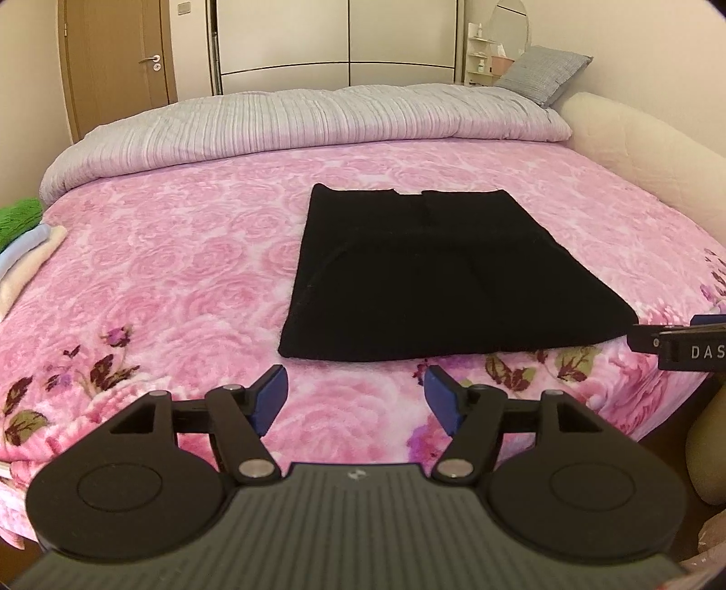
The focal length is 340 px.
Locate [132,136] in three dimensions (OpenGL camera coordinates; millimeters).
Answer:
(-709, 477, -808)

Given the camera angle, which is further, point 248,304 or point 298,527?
point 248,304

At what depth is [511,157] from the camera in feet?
3.04

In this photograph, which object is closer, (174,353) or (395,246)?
(174,353)

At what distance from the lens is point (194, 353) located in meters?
0.32

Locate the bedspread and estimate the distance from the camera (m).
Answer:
(181, 272), 0.448 m

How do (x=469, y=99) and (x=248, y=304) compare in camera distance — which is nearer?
(x=248, y=304)

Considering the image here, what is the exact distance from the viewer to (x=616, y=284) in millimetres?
407

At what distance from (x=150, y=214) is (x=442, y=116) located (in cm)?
91.8

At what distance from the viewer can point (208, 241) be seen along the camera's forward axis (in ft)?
1.72

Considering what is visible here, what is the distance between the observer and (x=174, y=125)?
2.838ft

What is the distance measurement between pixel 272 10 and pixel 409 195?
1984mm

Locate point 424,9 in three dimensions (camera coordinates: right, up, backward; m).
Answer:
(0.495, 1.997, -1.759)

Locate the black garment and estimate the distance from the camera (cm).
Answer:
(435, 282), 38.6 cm

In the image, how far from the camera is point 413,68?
6.654ft

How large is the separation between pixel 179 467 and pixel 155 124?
1167 mm

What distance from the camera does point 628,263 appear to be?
45.6 centimetres

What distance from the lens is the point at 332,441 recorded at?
0.25 m

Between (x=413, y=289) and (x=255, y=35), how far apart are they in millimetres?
2214
